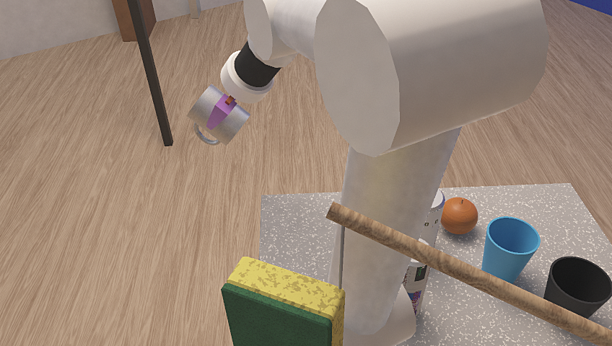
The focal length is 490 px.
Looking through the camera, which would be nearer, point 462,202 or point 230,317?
point 230,317

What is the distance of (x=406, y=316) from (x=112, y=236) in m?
1.694

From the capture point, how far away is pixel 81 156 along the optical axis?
94.01 inches

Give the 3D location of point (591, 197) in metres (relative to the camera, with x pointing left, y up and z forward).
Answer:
(-1.235, -0.108, 2.120)

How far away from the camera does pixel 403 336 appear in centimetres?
56.7

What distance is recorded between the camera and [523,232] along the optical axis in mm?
762

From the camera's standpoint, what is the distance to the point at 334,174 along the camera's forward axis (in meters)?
2.263

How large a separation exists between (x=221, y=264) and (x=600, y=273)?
1.406 metres

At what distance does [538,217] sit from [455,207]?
179 millimetres

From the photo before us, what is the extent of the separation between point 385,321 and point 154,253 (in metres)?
1.548

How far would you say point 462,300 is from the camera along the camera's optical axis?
0.757 metres

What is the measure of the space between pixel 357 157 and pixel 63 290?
69.33 inches

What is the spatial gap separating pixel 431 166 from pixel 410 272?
1.142 feet

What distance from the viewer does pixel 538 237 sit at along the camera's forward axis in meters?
0.731

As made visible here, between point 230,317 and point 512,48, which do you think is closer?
point 512,48

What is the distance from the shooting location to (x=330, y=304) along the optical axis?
0.294m

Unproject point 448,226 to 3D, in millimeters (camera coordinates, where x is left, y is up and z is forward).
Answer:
(-243, -92, 836)

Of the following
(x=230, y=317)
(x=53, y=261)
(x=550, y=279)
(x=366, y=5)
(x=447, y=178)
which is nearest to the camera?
(x=366, y=5)

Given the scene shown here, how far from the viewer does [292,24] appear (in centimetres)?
51.5

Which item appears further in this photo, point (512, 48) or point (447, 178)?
point (447, 178)

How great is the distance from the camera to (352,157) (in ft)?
1.215

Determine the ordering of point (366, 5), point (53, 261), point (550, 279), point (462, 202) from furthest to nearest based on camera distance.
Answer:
point (53, 261) → point (462, 202) → point (550, 279) → point (366, 5)

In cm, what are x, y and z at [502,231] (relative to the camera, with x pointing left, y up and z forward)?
(-31.2, -9.3, 77.8)
